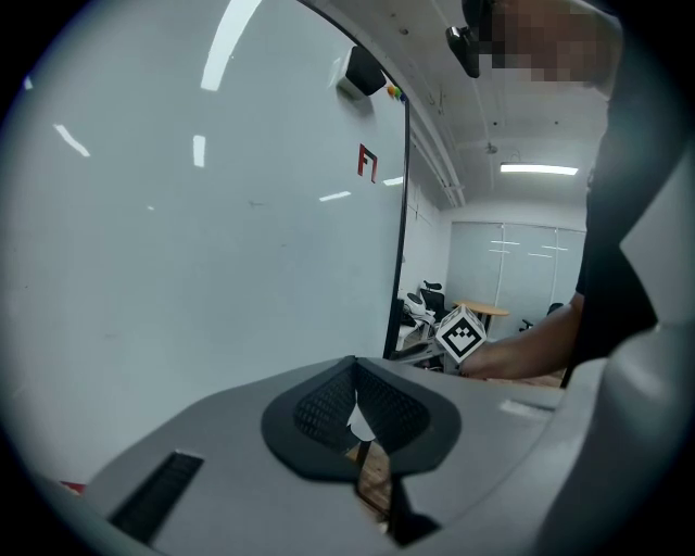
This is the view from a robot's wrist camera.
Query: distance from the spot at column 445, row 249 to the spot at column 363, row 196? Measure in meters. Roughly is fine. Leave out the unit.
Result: 3.7
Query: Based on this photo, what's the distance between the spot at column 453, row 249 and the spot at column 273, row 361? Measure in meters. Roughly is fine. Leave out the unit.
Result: 3.8
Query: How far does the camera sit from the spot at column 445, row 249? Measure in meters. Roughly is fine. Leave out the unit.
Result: 3.2
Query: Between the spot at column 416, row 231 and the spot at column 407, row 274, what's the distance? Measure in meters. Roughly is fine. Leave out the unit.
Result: 0.7
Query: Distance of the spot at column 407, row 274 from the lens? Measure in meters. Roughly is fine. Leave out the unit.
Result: 2.4
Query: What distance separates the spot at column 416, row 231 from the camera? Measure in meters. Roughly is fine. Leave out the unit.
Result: 2.5
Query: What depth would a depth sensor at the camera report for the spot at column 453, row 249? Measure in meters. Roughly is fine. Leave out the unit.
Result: 3.2
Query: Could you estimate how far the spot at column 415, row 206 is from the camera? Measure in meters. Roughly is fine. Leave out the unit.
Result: 2.4
